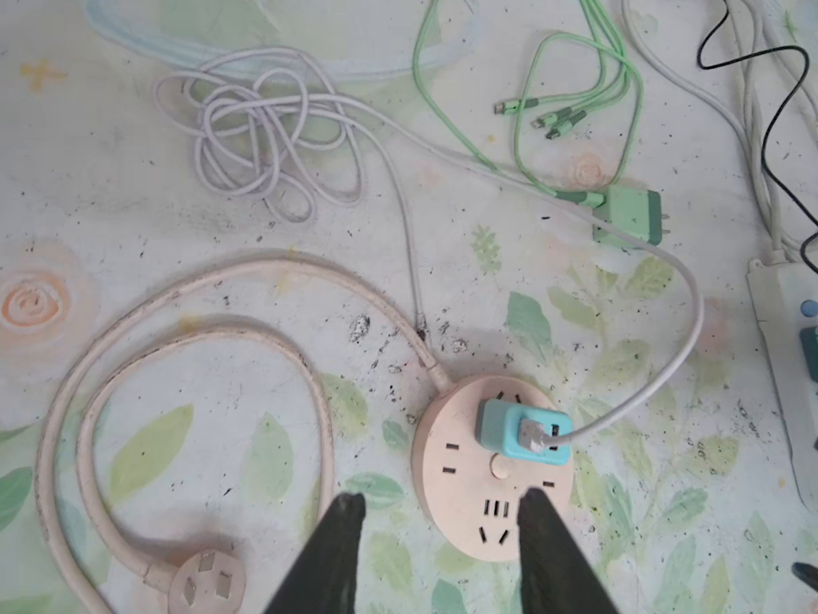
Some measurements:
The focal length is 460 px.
### If this photo were printed across a two-page spread, which page would the white power strip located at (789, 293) be on, left or right?
Right

### In the picture, is moving to the white power strip from the centre a move towards or away from the right edge?
Towards

